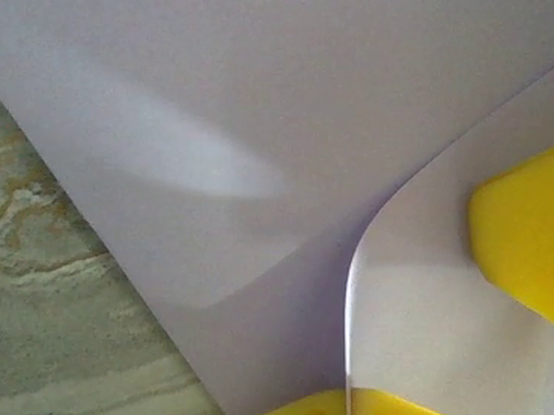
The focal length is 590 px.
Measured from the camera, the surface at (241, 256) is nine centimetres away.
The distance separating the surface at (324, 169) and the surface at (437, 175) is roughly two centimetres.
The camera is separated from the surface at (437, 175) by ten centimetres.
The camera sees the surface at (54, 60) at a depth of eight centimetres.
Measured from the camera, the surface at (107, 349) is eight centimetres away.
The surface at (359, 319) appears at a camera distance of nine centimetres.
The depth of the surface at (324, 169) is nine centimetres.
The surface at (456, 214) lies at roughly ten centimetres from the camera.
